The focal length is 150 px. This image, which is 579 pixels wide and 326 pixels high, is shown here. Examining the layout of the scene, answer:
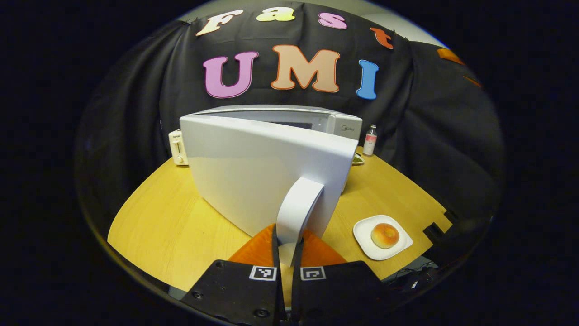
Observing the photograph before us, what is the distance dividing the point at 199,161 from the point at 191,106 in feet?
1.974

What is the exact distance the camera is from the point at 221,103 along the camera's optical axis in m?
0.594

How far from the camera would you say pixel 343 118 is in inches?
10.60

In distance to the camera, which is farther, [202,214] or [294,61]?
[294,61]

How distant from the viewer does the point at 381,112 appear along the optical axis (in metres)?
0.694

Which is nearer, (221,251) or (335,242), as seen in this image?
(221,251)

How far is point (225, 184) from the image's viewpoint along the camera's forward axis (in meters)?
0.194

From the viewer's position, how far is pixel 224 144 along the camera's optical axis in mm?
156

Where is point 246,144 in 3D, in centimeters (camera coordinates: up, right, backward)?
(2.3, -4.2, -13.5)

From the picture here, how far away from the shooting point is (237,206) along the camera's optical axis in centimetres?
20.1

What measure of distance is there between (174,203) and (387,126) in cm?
114.5

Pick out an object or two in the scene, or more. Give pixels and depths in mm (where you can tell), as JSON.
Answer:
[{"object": "white plate", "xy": [364, 228], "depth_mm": 264}, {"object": "toaster", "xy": [177, 147], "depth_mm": 436}, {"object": "table", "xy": [167, 217]}, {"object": "round bun", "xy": [385, 235], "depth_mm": 212}, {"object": "microwave", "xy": [316, 120], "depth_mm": 301}, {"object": "small bottle", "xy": [370, 140], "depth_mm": 634}]

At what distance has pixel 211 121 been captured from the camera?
15.8 cm

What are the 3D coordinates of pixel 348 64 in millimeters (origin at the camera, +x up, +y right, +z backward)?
(599, 306, -538)

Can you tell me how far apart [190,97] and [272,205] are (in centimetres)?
77.8

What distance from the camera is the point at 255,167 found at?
0.140m

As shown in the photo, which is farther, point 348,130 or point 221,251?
point 348,130
